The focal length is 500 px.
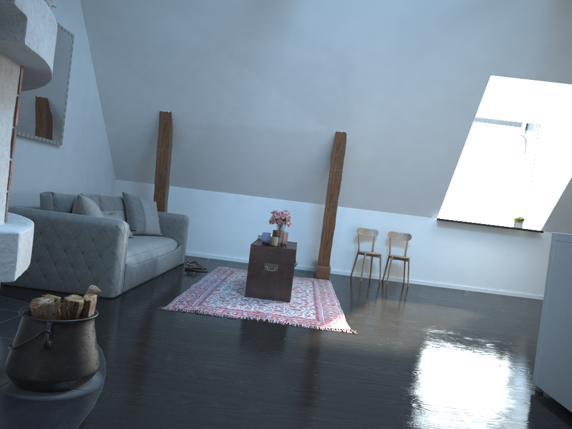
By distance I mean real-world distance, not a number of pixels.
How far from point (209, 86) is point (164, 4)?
102 cm

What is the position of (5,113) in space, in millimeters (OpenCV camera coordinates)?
(-1199, -431, 2120)

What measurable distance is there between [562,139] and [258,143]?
4047mm

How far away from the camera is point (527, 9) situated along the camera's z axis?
5000mm

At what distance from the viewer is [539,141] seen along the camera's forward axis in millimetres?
7056

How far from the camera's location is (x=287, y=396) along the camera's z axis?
2.33m

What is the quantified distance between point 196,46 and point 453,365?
14.1ft

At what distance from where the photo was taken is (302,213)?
22.9 feet

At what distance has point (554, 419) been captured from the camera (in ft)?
8.05

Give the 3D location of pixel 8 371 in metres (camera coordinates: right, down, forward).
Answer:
(-1.16, 0.65, 2.06)

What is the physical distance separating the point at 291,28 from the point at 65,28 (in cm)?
237

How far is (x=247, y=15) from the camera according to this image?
532cm

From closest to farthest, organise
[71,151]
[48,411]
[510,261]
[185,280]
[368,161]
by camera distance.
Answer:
[48,411], [185,280], [71,151], [368,161], [510,261]

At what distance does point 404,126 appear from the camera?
6024 millimetres

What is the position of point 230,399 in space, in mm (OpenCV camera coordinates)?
(-249, 828, 2221)

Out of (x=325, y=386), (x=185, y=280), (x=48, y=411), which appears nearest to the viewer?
(x=48, y=411)

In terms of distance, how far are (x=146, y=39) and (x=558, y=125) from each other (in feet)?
17.9

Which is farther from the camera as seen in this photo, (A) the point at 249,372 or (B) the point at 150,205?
(B) the point at 150,205

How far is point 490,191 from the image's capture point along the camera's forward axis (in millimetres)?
22356

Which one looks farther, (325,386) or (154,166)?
(154,166)

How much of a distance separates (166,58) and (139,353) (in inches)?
159

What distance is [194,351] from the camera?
2.82 meters

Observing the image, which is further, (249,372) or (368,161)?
(368,161)
